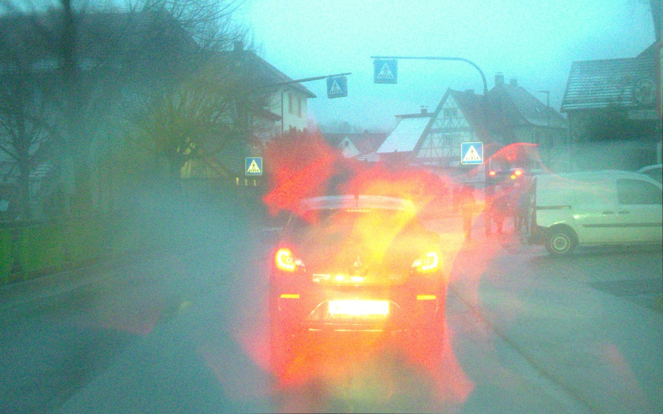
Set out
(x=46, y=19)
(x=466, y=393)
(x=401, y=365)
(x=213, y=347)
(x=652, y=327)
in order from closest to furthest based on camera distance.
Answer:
(x=466, y=393) < (x=401, y=365) < (x=213, y=347) < (x=652, y=327) < (x=46, y=19)

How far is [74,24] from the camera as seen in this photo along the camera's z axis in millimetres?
24038

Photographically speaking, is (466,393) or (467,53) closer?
(466,393)

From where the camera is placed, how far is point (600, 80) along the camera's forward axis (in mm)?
66700

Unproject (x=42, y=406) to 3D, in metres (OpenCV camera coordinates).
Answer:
(-2.02, 1.42, 8.32)

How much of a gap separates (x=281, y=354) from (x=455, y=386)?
149 centimetres

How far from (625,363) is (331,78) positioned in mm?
39059

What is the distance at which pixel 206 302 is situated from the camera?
32.6 feet

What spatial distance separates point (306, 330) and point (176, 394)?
1.55 m

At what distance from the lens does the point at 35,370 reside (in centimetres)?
982

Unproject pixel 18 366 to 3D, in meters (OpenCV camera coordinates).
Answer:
(-2.71, 1.41, 10.29)

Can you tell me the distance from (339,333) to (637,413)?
2.81m

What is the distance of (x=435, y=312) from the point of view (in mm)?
10108

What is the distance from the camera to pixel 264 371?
9.87 meters

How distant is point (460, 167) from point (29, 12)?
70.7ft

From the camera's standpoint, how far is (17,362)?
10386 millimetres

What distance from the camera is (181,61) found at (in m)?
27.2

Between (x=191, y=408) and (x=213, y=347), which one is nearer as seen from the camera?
(x=191, y=408)

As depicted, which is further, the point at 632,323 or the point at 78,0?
the point at 78,0

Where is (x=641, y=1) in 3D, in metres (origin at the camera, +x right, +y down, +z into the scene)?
(9.08, -5.83, 34.40)

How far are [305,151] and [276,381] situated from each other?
134 feet

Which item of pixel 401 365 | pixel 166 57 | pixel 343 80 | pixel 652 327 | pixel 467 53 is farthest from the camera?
pixel 343 80

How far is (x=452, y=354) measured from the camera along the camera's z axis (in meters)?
10.0
